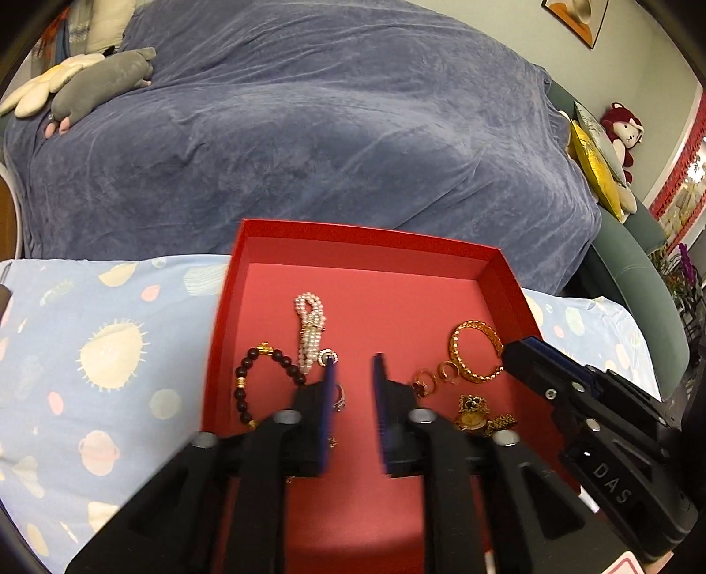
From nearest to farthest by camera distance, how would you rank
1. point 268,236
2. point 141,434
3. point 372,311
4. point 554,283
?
point 141,434 < point 268,236 < point 372,311 < point 554,283

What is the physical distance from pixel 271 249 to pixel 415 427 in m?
0.19

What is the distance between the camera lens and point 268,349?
0.18 metres

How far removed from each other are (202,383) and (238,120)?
55.1 centimetres

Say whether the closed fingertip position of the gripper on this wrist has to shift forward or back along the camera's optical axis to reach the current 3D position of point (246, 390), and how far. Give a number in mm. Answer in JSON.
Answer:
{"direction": "forward", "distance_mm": 35}

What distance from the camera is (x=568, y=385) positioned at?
93 mm

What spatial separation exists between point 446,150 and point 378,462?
664 millimetres

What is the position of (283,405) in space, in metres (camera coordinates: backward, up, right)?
(-0.166, -0.071, -0.047)

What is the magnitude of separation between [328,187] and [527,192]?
1.885 feet

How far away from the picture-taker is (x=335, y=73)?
0.65 meters

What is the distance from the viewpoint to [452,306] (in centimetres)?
24.8

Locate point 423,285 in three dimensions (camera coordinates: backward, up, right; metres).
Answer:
(-0.254, 0.011, 0.066)

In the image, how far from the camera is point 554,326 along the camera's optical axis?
281 mm

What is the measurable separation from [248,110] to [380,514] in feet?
2.27

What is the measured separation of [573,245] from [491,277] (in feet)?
2.88

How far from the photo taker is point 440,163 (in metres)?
0.58

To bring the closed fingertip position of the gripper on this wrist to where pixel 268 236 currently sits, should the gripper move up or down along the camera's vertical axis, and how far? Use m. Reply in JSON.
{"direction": "up", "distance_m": 0.083}

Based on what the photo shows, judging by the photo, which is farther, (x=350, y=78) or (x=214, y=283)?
(x=350, y=78)

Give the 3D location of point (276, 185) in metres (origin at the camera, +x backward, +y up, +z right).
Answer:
(-0.555, 0.248, -0.173)

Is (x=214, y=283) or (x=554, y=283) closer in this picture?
(x=214, y=283)

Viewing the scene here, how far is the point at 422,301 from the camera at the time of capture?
243 millimetres

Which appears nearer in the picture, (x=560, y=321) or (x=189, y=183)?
(x=560, y=321)

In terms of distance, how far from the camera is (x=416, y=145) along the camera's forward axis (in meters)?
0.55

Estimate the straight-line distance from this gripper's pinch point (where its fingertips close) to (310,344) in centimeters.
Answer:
6.3

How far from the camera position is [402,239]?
22.5 cm

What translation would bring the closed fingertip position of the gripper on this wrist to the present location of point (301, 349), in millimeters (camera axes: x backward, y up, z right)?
(-58, -2, -37)

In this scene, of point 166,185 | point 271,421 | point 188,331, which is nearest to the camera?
point 271,421
